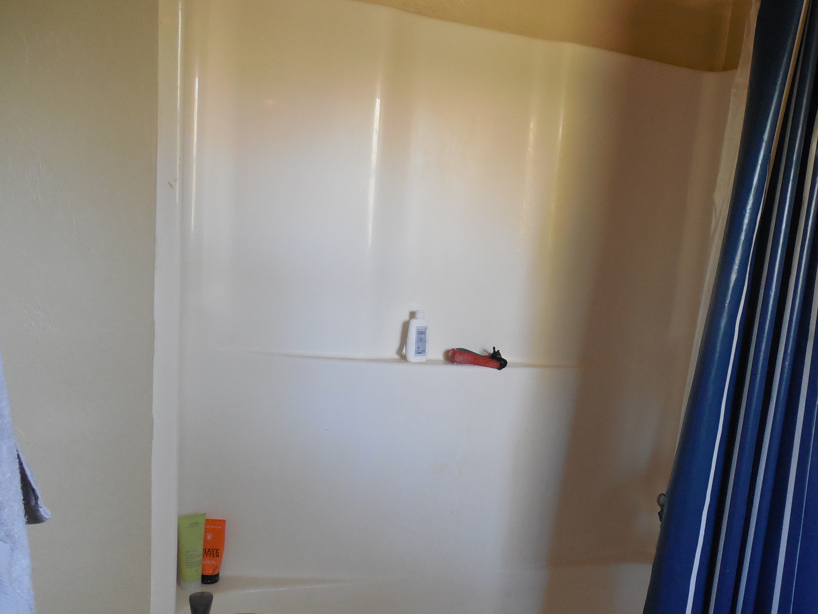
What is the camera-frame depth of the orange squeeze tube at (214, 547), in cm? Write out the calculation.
Edge pixels: (215, 519), (210, 584)
True size across the view: about 16.4 cm
Apparent size = sqrt((215 - 210)^2 + (584 - 519)^2) = 65 px
Focal length: about 830 px
Depth = focal length * true size / apparent size = 830 * 16.4 / 65 = 209.4 cm
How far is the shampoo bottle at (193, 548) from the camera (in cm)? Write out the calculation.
Edge pixels: (192, 514), (191, 583)
True size across the view: about 17.0 cm
Apparent size = sqrt((192 - 191)^2 + (583 - 514)^2) = 69 px
Depth = focal length * true size / apparent size = 830 * 17.0 / 69 = 204.5 cm
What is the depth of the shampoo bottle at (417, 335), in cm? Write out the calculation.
Edge pixels: (417, 310), (415, 361)
True size across the view: about 13.2 cm
Apparent size = sqrt((417 - 415)^2 + (361 - 310)^2) = 51 px
Depth = focal length * true size / apparent size = 830 * 13.2 / 51 = 214.8 cm
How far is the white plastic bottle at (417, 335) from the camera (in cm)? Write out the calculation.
Edge pixels: (417, 310), (415, 361)
True size across the view: about 13.1 cm
Apparent size = sqrt((417 - 415)^2 + (361 - 310)^2) = 51 px
Depth = focal length * true size / apparent size = 830 * 13.1 / 51 = 213.2 cm
